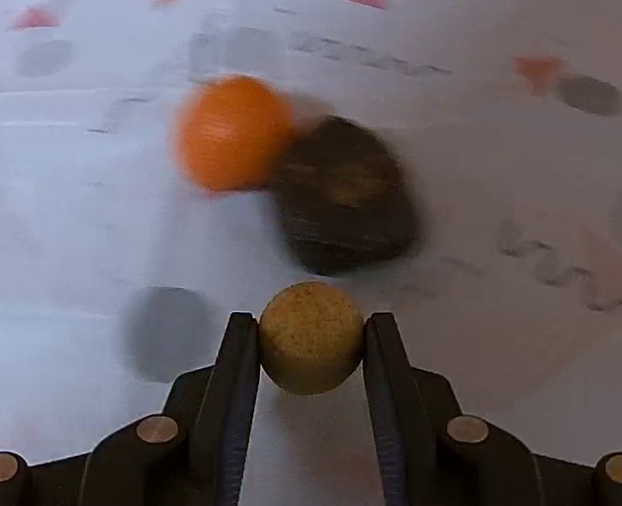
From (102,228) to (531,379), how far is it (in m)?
0.15

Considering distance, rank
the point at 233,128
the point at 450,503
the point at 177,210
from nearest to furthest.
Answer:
the point at 450,503 → the point at 233,128 → the point at 177,210

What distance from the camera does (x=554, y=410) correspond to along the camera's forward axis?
0.14 metres

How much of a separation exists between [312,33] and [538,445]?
19.3 cm

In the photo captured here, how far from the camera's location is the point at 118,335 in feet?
0.52

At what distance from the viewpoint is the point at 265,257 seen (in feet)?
0.56

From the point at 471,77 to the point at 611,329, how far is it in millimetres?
119

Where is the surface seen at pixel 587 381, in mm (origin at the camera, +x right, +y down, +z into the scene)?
(81, 40, 139)

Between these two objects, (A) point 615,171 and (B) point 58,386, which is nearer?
(B) point 58,386

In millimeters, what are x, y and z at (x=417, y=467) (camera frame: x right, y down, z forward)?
(16, 34, 77)

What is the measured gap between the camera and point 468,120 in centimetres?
19.4

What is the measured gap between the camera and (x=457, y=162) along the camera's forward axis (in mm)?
184

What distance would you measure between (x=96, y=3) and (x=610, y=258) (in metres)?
0.28

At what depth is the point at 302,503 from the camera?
0.13 metres

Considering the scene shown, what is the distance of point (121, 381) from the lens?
0.490 ft

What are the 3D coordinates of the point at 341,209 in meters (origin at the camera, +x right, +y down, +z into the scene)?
(0.009, -0.012, 0.151)

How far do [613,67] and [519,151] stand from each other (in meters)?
0.08

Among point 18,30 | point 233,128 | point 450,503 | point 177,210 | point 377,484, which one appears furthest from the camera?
point 18,30

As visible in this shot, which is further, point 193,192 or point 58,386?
point 193,192

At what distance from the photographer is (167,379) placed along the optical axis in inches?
5.88

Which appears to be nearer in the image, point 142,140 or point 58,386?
point 58,386

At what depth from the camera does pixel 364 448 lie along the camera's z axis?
135 millimetres

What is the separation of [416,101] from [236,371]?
0.14 m
